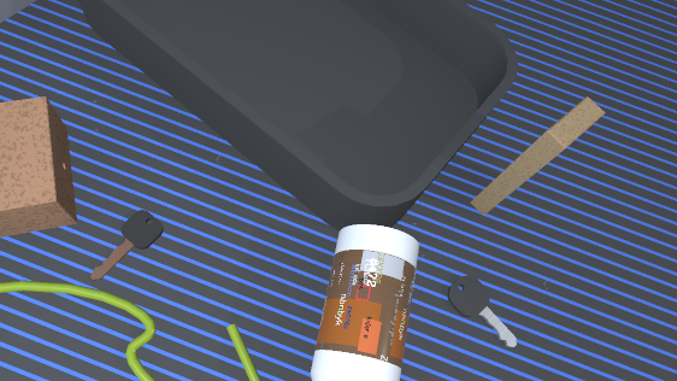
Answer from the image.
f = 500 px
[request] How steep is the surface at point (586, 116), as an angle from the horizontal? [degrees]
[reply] 0
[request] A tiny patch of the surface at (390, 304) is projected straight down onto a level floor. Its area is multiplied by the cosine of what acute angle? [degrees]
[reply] 20
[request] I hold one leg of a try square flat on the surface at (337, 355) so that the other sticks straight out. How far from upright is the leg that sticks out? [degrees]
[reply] 36
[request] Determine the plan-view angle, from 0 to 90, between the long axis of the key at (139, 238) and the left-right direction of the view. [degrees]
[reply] 53
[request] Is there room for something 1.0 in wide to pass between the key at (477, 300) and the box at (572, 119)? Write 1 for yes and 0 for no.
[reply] 1
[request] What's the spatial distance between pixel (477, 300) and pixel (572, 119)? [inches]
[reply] 4.6
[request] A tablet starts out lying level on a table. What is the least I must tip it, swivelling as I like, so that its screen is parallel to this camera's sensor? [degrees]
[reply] 26
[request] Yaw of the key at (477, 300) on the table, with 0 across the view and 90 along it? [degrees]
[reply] 48
